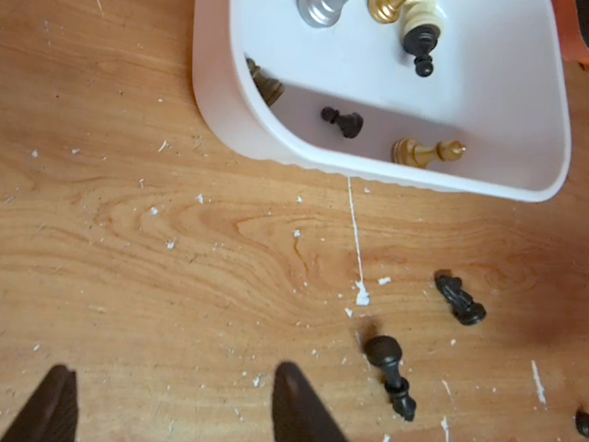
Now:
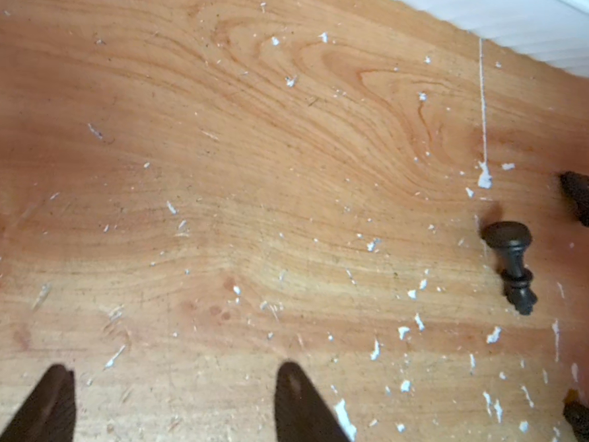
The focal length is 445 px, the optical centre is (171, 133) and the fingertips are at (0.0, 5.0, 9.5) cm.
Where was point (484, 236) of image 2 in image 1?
[365, 351]
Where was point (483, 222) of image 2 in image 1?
[364, 338]
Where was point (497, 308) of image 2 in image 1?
[385, 417]
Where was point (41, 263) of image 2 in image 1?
out of view
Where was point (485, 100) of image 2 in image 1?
[356, 225]
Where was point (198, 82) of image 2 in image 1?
[83, 262]
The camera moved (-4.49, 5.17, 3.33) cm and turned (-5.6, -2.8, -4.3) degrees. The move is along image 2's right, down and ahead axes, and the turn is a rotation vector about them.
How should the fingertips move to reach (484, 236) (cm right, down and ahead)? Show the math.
Match in image 1: (365, 351)
Lens distortion: small
Corrected for the turn = (365, 351) rotated by (5.6, 2.8, 4.3) degrees = (367, 318)
Disparity in x = 367 - 484 = -117 px
Pixels from centre = 367 - 171 = 196 px
Depth = (focal length × move right - pixels from centre × move ahead) / disparity = (445 × (-4.49) - 196 × 3.33) / (-117) = (-1998.05 - 652.68) / (-117) = -2650.73 / (-117) = 22.7 cm
Right of the camera ≈ 16.0 cm
Down from the camera ≈ 4.9 cm
From the fingertips = (right, down, depth) - fingertips = (16.0, 4.9, 22.7) - (0.0, 5.0, 9.5) = (16.0, -0.1, 13.2) cm
Between the fingers? no
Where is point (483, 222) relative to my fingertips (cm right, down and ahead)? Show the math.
Match in image 1: (364, 338)
Lens distortion: small
Corrected for the turn = (364, 338) rotated by (5.6, 2.8, 4.3) degrees = (368, 305)
Disparity in x = 368 - 483 = -115 px
Pixels from centre = 368 - 171 = 197 px
Depth = (focal length × move right - pixels from centre × move ahead) / disparity = (445 × (-4.49) - 197 × 3.33) / (-115) = (-1998.05 - 656.01) / (-115) = -2654.06 / (-115) = 23.1 cm
Right of the camera ≈ 16.2 cm
Down from the camera ≈ 4.3 cm
From the fingertips = (right, down, depth) - fingertips = (16.2, 4.3, 23.1) - (0.0, 5.0, 9.5) = (16.2, -0.7, 13.6) cm
Between the fingers? no
